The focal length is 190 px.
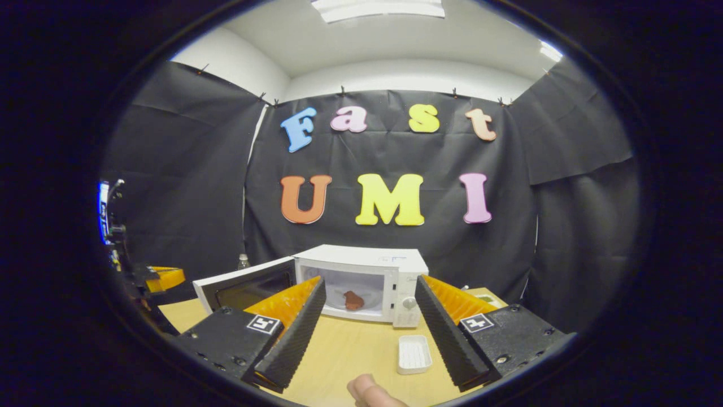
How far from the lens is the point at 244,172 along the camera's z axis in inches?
41.77

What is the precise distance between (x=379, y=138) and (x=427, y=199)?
0.475m

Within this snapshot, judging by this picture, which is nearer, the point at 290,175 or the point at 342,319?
the point at 342,319

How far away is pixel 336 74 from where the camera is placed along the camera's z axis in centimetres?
129.7

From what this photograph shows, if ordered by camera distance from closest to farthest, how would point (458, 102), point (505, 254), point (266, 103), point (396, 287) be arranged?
point (396, 287) → point (505, 254) → point (458, 102) → point (266, 103)

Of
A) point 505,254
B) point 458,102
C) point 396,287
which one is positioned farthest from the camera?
point 458,102

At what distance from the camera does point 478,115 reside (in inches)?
33.91

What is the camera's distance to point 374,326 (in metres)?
0.463

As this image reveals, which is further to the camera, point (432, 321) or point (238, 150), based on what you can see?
point (238, 150)

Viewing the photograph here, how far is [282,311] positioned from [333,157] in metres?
1.006

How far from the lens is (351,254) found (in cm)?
64.9

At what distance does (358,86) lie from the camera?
1137 millimetres

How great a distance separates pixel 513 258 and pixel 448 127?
38.20 inches

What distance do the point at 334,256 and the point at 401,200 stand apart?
0.509 m

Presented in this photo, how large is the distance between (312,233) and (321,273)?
432 mm

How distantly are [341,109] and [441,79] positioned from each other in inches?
35.69

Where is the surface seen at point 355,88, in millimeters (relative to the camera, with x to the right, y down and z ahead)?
(-76, -1059, 1130)

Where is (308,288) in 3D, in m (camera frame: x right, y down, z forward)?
(-0.044, 0.073, 0.125)

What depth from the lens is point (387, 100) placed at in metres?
0.997

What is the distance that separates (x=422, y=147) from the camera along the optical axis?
934 millimetres

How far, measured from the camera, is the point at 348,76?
1.257 meters

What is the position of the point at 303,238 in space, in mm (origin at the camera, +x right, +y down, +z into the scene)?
(-357, 206, 989)

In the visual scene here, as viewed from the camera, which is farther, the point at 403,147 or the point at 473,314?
the point at 403,147
